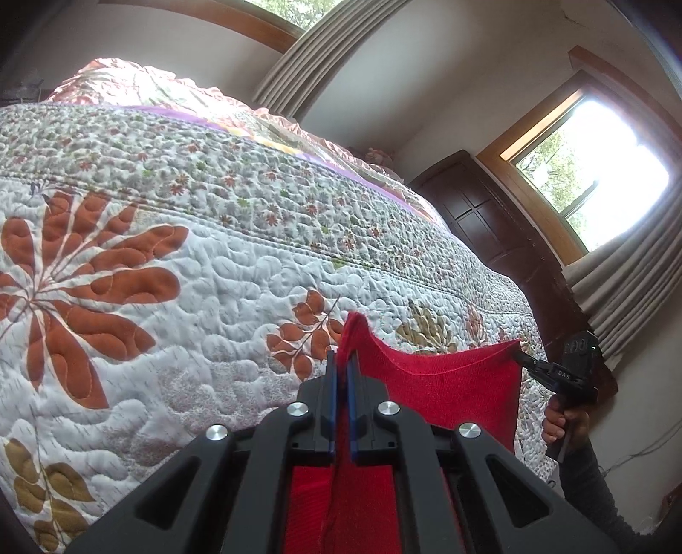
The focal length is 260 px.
the spot at (341, 269) distance from viewpoint ... 28.1 cm
the spot at (281, 440) depth (from camera) ... 6.5 cm
farthest of the spot at (143, 322) and the spot at (409, 414) ... the spot at (143, 322)
the spot at (393, 407) z-depth ... 8.1 cm
the spot at (158, 309) observed depth ... 13.5 cm
